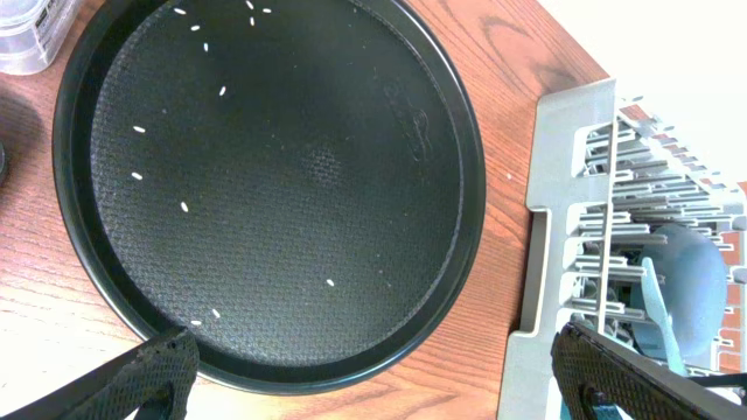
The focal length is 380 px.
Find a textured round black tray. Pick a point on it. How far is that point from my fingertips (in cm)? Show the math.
Where the fingertips would meet: at (372, 345), depth ≈ 9.5 cm
Textured round black tray: at (271, 167), depth ≈ 30.0 cm
Ahead = object depth - fingertip depth = 30.0 - 9.5 = 20.5 cm
Right of the fingertips ≈ -8.2 cm
Down from the fingertips ≈ -6.8 cm
Distance = √(ahead² + right² + down²) = √(20.5² + (-8.2)² + (-6.8)²) = 23.1 cm
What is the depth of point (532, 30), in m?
0.516
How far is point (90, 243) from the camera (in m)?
0.225
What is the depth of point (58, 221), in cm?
22.8
